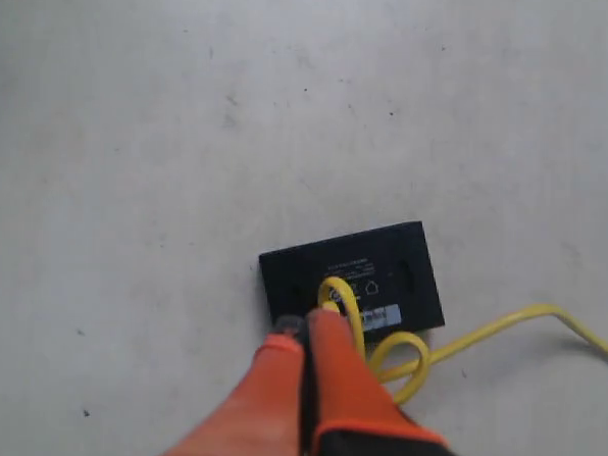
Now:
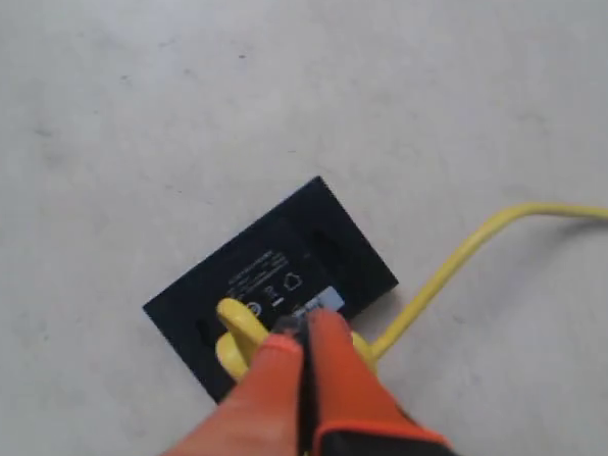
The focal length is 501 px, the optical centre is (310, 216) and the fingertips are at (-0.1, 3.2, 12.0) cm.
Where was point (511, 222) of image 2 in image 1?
[541, 315]
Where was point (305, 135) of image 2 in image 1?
[413, 188]
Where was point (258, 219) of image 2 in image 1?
[361, 232]
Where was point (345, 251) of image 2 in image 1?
[417, 284]
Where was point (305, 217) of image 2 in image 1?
[400, 246]
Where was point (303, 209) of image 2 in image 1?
[400, 240]
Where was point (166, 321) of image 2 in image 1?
[270, 275]
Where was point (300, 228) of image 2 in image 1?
[392, 252]
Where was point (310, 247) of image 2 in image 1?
[394, 269]
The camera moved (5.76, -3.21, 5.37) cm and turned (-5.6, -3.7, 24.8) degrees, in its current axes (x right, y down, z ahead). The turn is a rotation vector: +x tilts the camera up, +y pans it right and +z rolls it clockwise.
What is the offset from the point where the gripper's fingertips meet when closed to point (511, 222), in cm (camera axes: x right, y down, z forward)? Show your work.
In image 1: (541, 315)
Lens distortion: small
With the camera's turn undone = (541, 315) rotated by (5.6, 3.7, -24.8) degrees = (590, 153)
Shift in x = 590 - 511 = 79 px
Pixels from centre = 590 - 310 = 280 px
Depth = (focal length × move right - pixels from centre × move ahead) / shift = (501 × 5.76 - 280 × 5.37) / 79 = (2885.76 - 1503.6) / 79 = 1382.16 / 79 = 17.5 cm
Right of the camera = (x - centre x) × depth / focal length = (511 - 310) × 17.5 / 501 = 7.0 cm
Down from the camera = (y - centre y) × depth / focal length = (222 - 216) × 17.5 / 501 = 0.2 cm
Offset = (right, down, depth) - fingertips = (7.0, 0.2, 17.5) - (-0.1, 3.2, 12.0) = (7.1, -3.0, 5.5) cm
Between the fingers? no
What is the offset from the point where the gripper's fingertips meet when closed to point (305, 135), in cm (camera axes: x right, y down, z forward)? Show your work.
In image 1: (413, 188)
Lens distortion: small
With the camera's turn undone = (413, 188) rotated by (5.6, 3.7, -24.8) degrees = (415, 90)
Shift in x = 415 - 305 = 110 px
Pixels from centre = 415 - 310 = 105 px
Depth = (focal length × move right - pixels from centre × move ahead) / shift = (501 × 5.76 - 105 × 5.37) / 110 = (2885.76 - 563.85) / 110 = 2321.91 / 110 = 21.1 cm
Right of the camera = (x - centre x) × depth / focal length = (305 - 310) × 21.1 / 501 = -0.2 cm
Down from the camera = (y - centre y) × depth / focal length = (135 - 216) × 21.1 / 501 = -3.4 cm
Offset = (right, down, depth) - fingertips = (-0.2, -3.4, 21.1) - (-0.1, 3.2, 12.0) = (-0.1, -6.6, 9.1) cm
Between the fingers? no
